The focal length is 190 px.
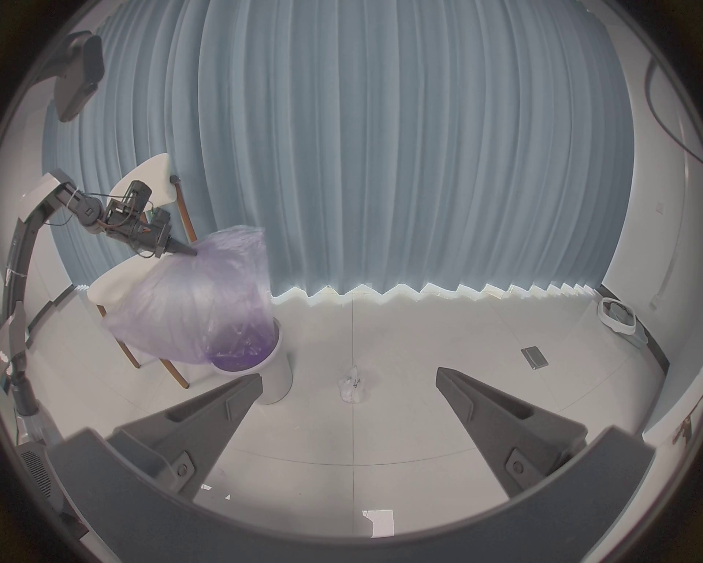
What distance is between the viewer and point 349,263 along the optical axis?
907 mm

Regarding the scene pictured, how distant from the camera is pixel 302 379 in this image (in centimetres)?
61.5

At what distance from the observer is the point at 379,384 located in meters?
0.594

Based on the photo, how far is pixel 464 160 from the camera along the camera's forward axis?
62.2 cm

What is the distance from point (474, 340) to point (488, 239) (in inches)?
19.02

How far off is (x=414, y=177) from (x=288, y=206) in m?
0.547

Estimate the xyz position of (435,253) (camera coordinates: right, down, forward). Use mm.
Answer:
(412, -142, 868)

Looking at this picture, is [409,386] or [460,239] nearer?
[409,386]

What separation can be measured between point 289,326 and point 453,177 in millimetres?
958

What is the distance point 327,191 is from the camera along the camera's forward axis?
743 mm

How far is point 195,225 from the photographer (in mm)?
758

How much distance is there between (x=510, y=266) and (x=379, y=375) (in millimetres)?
906

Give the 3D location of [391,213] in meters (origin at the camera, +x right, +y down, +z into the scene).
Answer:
(0.168, -0.285, 0.742)

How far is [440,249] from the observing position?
34.04 inches

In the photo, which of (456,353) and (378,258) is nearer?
(456,353)

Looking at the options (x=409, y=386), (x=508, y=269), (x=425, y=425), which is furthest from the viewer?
(x=508, y=269)

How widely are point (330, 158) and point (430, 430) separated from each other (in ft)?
3.281

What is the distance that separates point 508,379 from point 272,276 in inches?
44.80

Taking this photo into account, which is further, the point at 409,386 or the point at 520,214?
the point at 520,214

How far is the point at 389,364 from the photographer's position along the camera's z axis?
658 millimetres

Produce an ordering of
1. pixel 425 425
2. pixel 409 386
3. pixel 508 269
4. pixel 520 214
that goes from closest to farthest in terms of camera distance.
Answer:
pixel 425 425 < pixel 409 386 < pixel 520 214 < pixel 508 269

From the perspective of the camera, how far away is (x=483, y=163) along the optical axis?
60.8cm

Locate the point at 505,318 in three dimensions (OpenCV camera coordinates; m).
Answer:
(0.779, 0.179, 0.779)
